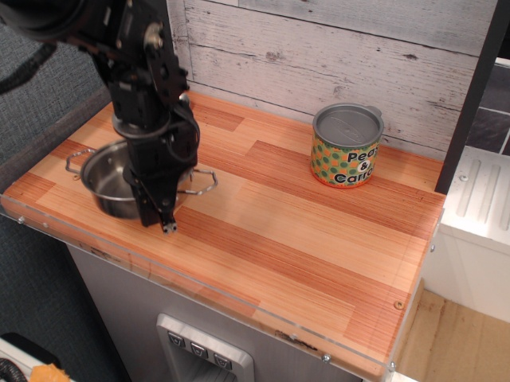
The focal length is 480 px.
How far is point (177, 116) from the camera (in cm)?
34.1
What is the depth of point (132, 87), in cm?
30.4
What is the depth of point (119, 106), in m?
0.320
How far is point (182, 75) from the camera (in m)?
0.328
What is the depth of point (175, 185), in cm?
35.5
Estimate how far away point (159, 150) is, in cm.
34.6
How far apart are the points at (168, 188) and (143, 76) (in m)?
0.084
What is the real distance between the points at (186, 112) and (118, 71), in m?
0.056
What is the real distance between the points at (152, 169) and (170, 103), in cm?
5.8
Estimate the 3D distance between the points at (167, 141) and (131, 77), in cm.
5.3
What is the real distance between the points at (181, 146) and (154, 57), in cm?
8.5
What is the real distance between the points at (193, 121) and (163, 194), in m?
0.057
